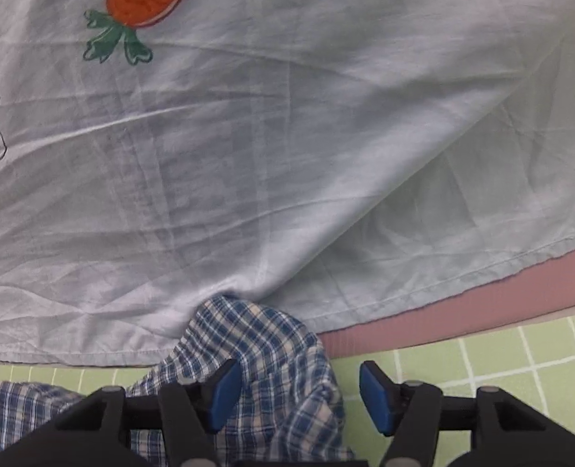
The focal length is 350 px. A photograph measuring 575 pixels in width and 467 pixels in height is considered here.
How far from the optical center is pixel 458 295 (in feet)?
0.553

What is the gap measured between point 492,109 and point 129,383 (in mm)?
258

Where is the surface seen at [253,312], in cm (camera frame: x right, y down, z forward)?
(-1.7, 3.8, 16.4)

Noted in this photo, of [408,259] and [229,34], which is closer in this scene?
[229,34]

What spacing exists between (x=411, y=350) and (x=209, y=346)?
10.8 centimetres

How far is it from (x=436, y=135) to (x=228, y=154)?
0.279ft

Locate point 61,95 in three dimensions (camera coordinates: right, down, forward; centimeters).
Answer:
(-10.0, -6.5, 12.3)

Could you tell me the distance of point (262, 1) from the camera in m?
0.102

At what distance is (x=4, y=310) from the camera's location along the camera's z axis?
24.0 centimetres

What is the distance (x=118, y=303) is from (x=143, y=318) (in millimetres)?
21

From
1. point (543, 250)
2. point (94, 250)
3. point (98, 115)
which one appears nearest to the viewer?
point (98, 115)

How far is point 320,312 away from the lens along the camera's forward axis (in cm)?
18.2

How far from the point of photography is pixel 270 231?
0.161 metres

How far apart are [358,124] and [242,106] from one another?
45 mm

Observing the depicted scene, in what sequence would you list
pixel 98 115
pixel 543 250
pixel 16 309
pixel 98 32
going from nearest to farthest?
pixel 98 32, pixel 98 115, pixel 543 250, pixel 16 309

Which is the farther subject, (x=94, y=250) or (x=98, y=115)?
(x=94, y=250)

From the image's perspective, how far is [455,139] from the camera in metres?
0.135

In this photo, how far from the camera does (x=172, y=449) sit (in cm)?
5.7

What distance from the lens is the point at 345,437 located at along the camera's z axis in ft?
0.475

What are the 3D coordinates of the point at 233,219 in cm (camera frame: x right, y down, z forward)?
(-2.5, -0.7, 16.0)

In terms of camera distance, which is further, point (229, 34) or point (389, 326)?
point (389, 326)

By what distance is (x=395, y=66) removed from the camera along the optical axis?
114mm

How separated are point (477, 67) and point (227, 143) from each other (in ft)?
0.341
